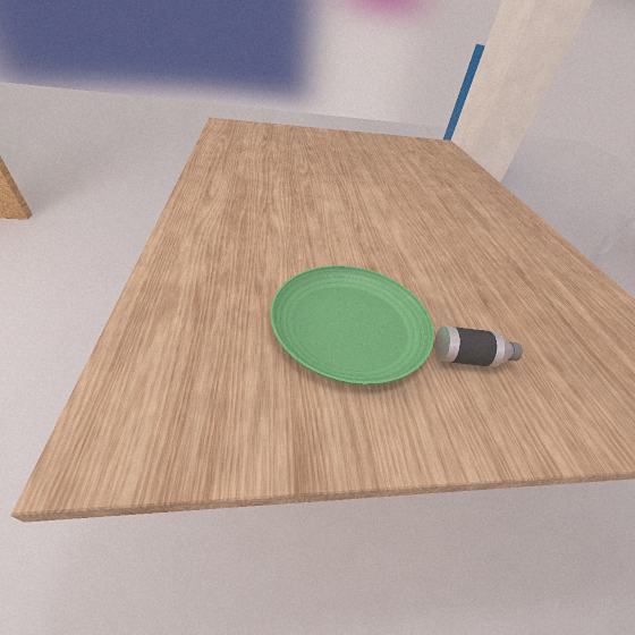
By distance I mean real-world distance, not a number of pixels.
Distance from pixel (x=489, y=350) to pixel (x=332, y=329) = 24.5cm
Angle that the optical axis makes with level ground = 44 degrees
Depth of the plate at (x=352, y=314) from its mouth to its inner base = 2.4cm
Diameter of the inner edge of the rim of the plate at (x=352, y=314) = 26.9cm
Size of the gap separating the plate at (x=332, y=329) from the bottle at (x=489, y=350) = 0.6cm
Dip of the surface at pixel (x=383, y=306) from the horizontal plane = 2 degrees
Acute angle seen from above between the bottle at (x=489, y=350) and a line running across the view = 3 degrees
